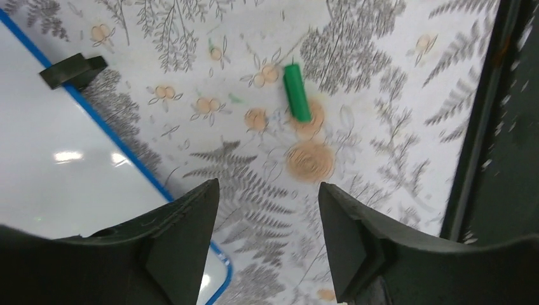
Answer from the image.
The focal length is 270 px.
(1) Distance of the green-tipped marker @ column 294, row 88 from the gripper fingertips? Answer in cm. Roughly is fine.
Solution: 8
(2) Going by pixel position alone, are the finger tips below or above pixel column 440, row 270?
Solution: above
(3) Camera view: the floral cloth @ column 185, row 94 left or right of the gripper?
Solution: left
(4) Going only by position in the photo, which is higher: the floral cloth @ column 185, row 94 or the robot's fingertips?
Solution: the floral cloth @ column 185, row 94
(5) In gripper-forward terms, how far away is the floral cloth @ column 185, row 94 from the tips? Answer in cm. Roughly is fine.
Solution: 10
